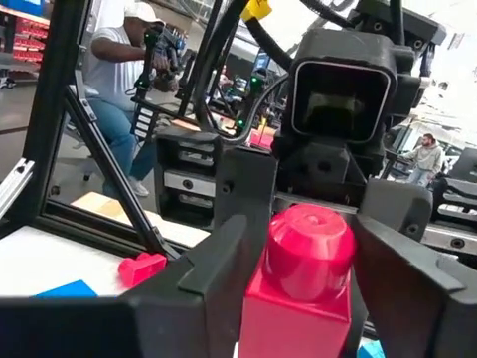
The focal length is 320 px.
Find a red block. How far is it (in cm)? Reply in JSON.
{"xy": [297, 309], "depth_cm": 8.5}
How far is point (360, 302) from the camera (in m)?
0.109
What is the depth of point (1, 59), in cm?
296.2
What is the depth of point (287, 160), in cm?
16.7
